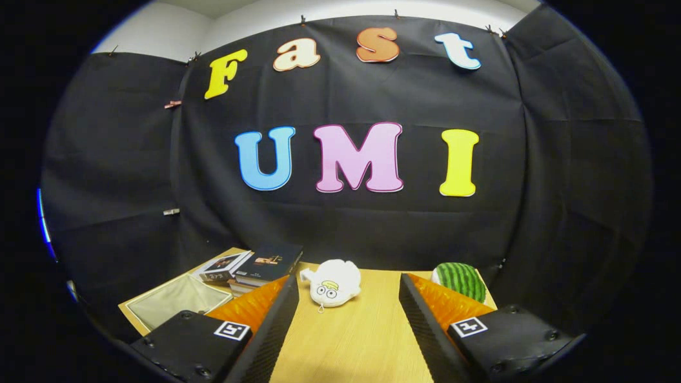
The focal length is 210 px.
Question: So which is further, the white plush toy located at <333, 282> or the spot at <308, 340>?
Answer: the white plush toy located at <333, 282>

Question: what depth is the watermelon located at <462, 280> at
Answer in centimetres.
Answer: roughly 41.6 cm

Question: What distance separates the spot at <267, 275> from the camera? Answer in centimetres.
Answer: roughly 55.7 cm

Question: Check whether the distance from the camera to the spot at <501, 170> exceeds 200 cm. (Y/N)
Answer: N

Question: i need the depth for the spot at <220, 249>
Answer in centimetres.
Answer: roughly 109.9 cm

Question: The spot at <437, 279> or the spot at <406, 77>: which one is farther away from the camera?
Answer: the spot at <406, 77>

Question: How far off is the spot at <492, 320> from whoever took this picture? Answer in centimetres.
Answer: roughly 5.9 cm

